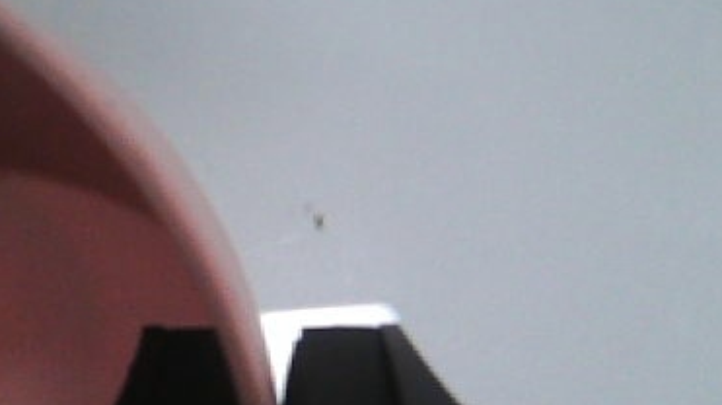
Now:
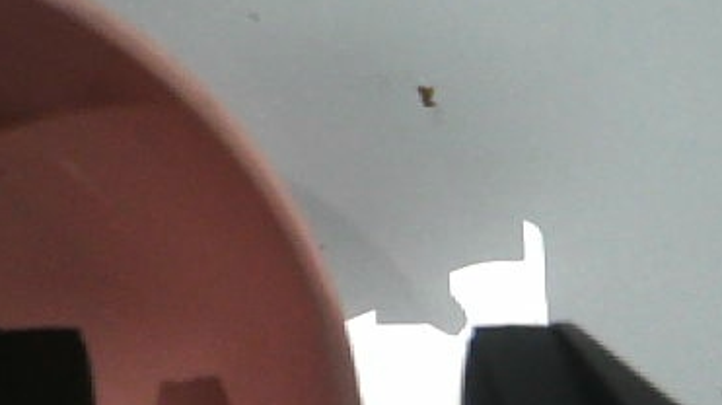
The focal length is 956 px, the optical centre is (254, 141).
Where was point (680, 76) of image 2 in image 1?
[476, 233]
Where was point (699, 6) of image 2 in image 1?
[488, 190]
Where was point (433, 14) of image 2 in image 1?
[327, 187]
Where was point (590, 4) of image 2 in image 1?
[423, 186]
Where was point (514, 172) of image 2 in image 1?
[374, 290]
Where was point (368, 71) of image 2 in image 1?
[286, 221]
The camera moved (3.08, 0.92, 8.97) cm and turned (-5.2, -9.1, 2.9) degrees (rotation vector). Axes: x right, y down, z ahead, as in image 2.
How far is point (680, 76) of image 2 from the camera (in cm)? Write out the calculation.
Match in image 1: (476, 233)
Lens distortion: small
With the camera's turn undone = (476, 233) rotated by (5.2, 9.1, -2.9) degrees = (645, 132)
Parallax in y = 132 - 76 = 56 px
Pixels from centre = 132 - 141 = -9 px
Depth = (focal length * move down - pixels from centre * move ahead) / parallax = (956 * 0.92 - (-9) * 8.97) / 56 = (879.52 - (-80.73)) / 56 = 960.25 / 56 = 17.1 cm
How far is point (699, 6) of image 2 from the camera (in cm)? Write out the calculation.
Match in image 1: (488, 190)
Lens distortion: small
With the camera's turn undone = (488, 190) rotated by (5.2, 9.1, -2.9) degrees = (657, 87)
Parallax in y = 87 - 6 = 81 px
Pixels from centre = 87 - 141 = -54 px
Depth = (focal length * move down - pixels from centre * move ahead) / parallax = (956 * 0.92 - (-54) * 8.97) / 81 = (879.52 - (-484.38)) / 81 = 1363.9 / 81 = 16.8 cm
